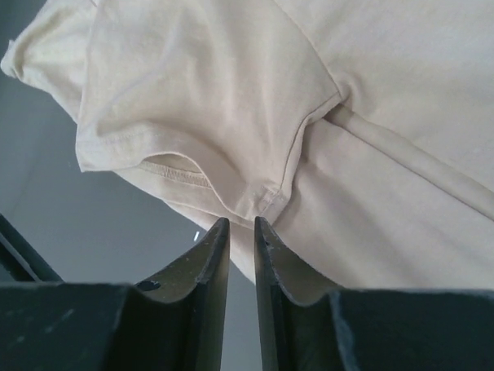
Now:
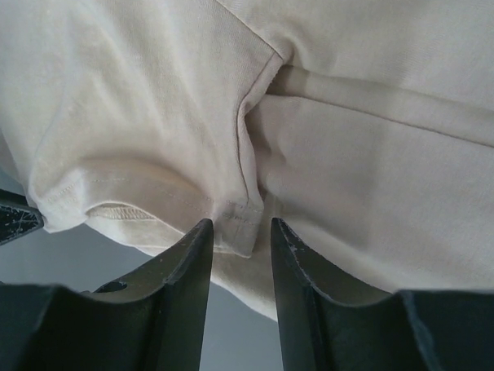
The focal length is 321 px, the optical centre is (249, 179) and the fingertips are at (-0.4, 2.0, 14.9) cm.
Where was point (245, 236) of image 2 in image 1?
[269, 215]
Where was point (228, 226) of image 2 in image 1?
[257, 205]
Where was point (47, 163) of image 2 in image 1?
[117, 112]
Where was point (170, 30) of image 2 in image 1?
[267, 51]
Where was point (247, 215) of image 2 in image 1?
[274, 201]
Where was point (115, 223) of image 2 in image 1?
[155, 178]
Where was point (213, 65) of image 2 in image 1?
[293, 85]
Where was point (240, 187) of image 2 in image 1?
[278, 178]
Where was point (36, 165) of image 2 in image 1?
[107, 110]
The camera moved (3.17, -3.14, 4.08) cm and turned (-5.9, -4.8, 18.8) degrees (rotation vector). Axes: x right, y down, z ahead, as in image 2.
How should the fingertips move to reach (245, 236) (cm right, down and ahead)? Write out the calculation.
Same point in image 1: (269, 215)
Lens distortion: small
Without the rotation = (269, 215) rotated by (5.9, 4.8, -18.8) degrees = (301, 170)
Disparity in y = 170 - 236 = -66 px
Pixels from centre = 170 - 179 = -9 px
Depth = (focal length · move down - pixels from centre · move ahead) / disparity = (321 · (-3.14) - (-9) · 4.08) / (-66) = (-1007.94 - (-36.72)) / (-66) = -971.22 / (-66) = 14.7 cm
Right of the camera = (x - centre x) · depth / focal length = (245 - 249) · 14.7 / 321 = -0.2 cm
Down from the camera = (y - centre y) · depth / focal length = (236 - 179) · 14.7 / 321 = 2.6 cm
Offset = (right, down, depth) - fingertips = (-0.2, 2.6, 14.7) - (-0.4, 2.0, 14.9) = (0.2, 0.6, -0.2) cm
Would the fingertips close on that exact spot? yes
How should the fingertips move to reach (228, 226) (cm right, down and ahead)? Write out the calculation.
Same point in image 1: (257, 205)
Lens distortion: small
Without the rotation = (257, 205) rotated by (5.9, 4.8, -18.8) degrees = (286, 164)
Disparity in y = 164 - 226 = -62 px
Pixels from centre = 164 - 179 = -15 px
Depth = (focal length · move down - pixels from centre · move ahead) / disparity = (321 · (-3.14) - (-15) · 4.08) / (-62) = (-1007.94 - (-61.2)) / (-62) = -946.74 / (-62) = 15.3 cm
Right of the camera = (x - centre x) · depth / focal length = (228 - 249) · 15.3 / 321 = -1.0 cm
Down from the camera = (y - centre y) · depth / focal length = (226 - 179) · 15.3 / 321 = 2.2 cm
Offset = (right, down, depth) - fingertips = (-1.0, 2.2, 15.3) - (-0.4, 2.0, 14.9) = (-0.6, 0.2, 0.4) cm
Would the fingertips close on that exact spot? yes
